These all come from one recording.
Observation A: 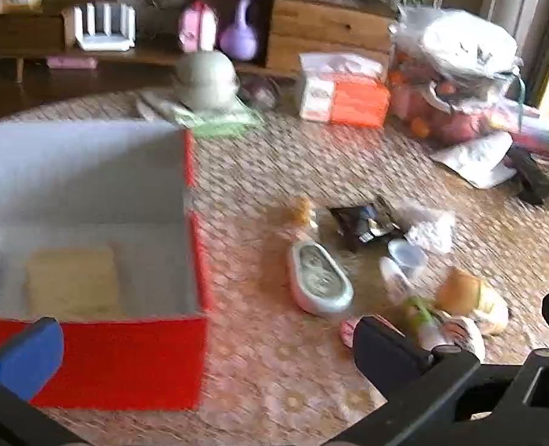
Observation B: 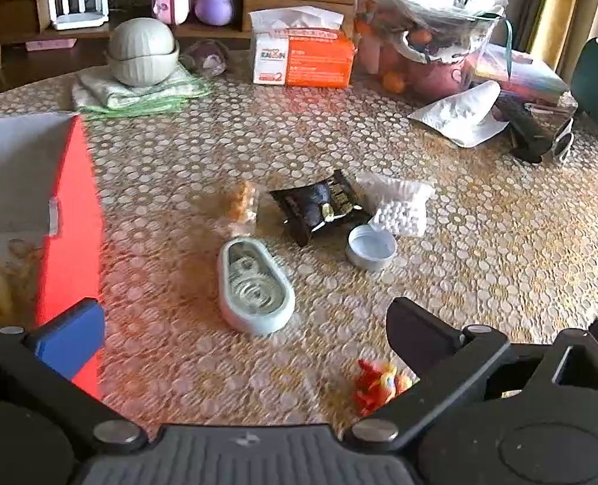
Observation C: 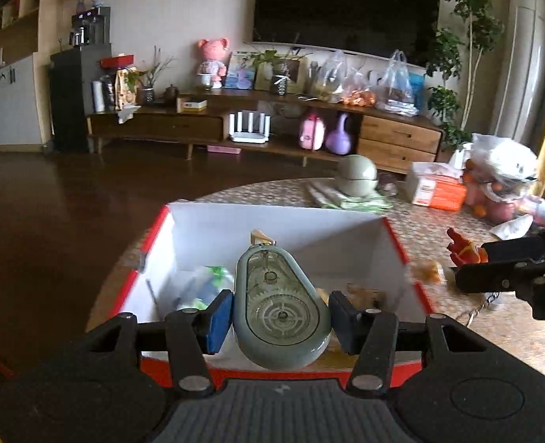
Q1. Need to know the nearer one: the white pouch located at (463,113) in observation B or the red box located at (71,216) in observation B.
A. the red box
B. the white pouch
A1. A

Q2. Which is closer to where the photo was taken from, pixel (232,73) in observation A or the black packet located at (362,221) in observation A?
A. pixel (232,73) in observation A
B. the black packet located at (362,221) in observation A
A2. B

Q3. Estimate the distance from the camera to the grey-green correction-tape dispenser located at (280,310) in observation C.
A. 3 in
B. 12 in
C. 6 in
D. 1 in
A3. C

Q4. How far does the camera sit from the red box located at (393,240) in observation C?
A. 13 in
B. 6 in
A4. A

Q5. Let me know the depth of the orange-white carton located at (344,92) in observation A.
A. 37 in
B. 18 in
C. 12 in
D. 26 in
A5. D

